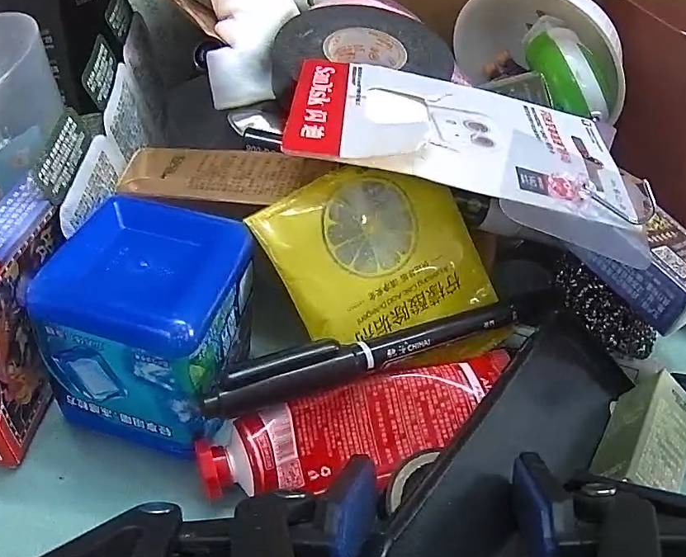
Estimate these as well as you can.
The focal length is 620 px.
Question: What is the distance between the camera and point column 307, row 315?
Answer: The distance from the camera to point column 307, row 315 is 0.186 m.

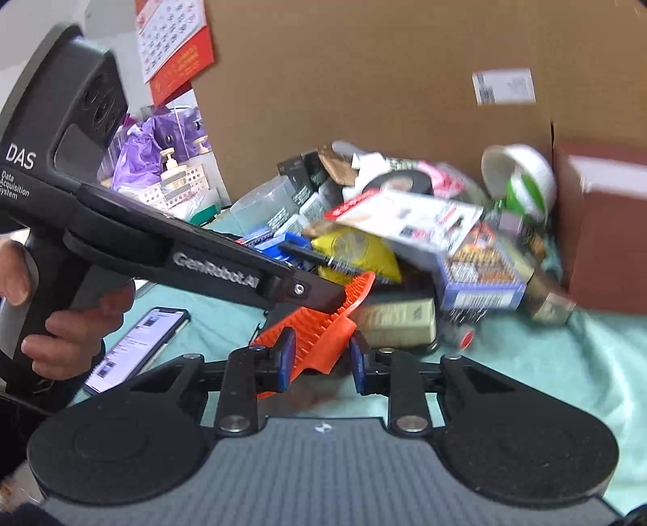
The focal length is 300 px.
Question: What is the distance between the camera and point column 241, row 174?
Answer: The distance from the camera to point column 241, row 174 is 0.626 m.

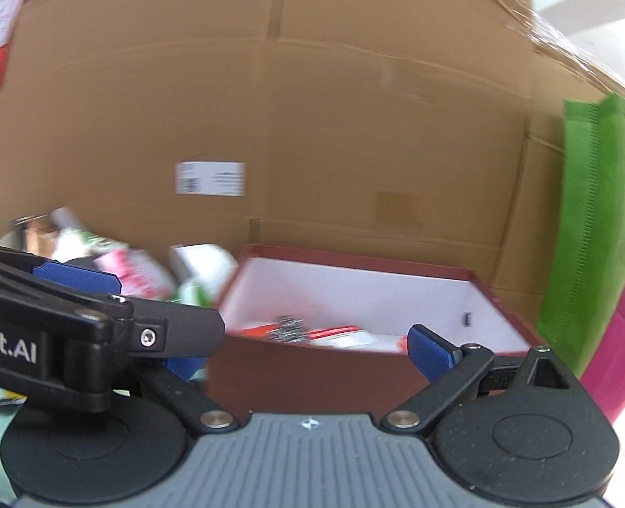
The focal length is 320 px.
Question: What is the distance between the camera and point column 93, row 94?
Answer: The distance from the camera to point column 93, row 94 is 0.319 m.

